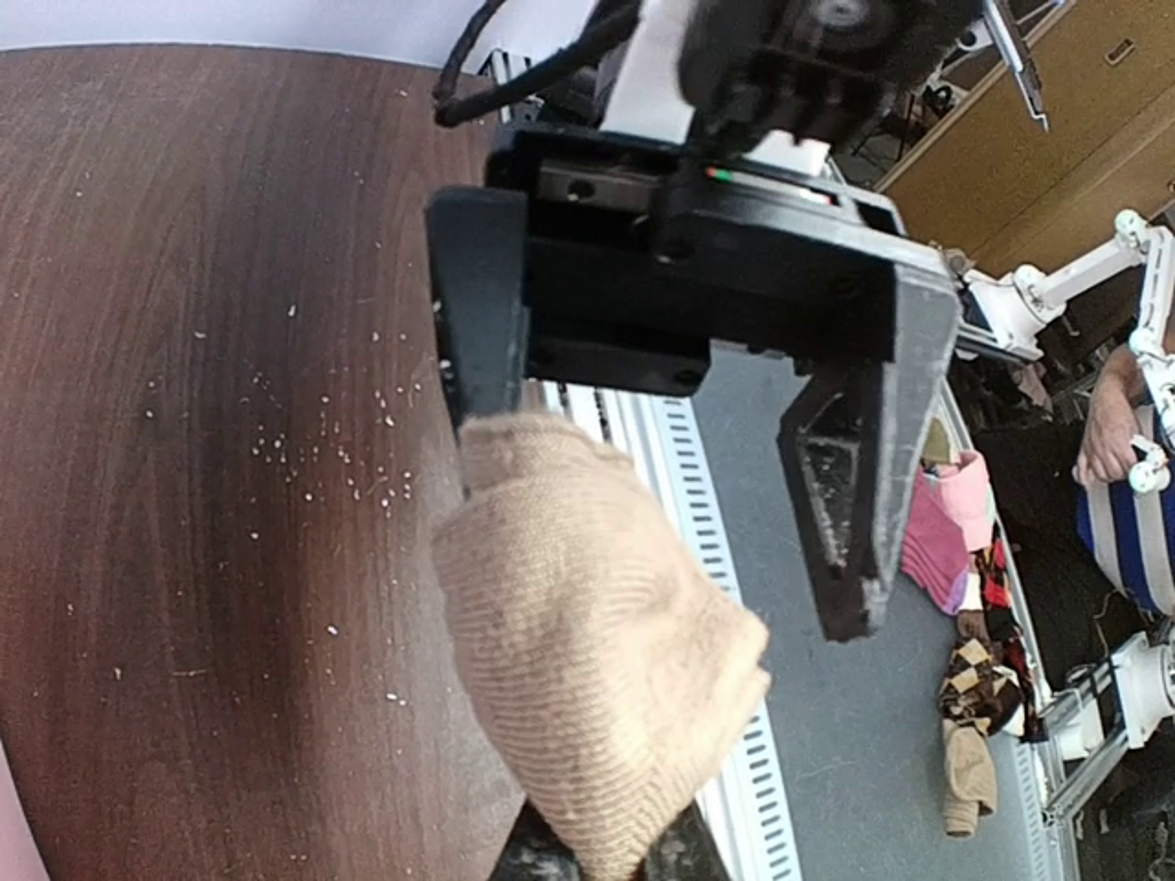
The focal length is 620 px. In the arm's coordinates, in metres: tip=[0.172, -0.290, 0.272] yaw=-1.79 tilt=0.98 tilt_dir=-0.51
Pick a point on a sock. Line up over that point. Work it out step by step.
Sock: at (588, 643)
Spot straight below the gripper: (610, 778)
Offset right in the image ≈ -0.017 m
Offset up in the image ≈ 0.017 m
Image right, in the arm's axes = (cos(yaw), sin(yaw)) = (cos(-1.79), sin(-1.79)) = (-0.217, -0.976)
Image up, in the arm's axes = (-sin(yaw), cos(yaw)) = (0.976, -0.217)
Move = offset right × image right + offset up × image up = -0.017 × (-0.217, -0.976) + 0.017 × (0.976, -0.217) = (0.020, 0.013) m
Goal = tip + move = (0.172, -0.290) + (0.020, 0.013) = (0.192, -0.277) m
Length of the move = √(0.020² + 0.013²) = 0.024 m
Already lined up (within 0.02 m)? 0.024 ≥ 0.02, so no
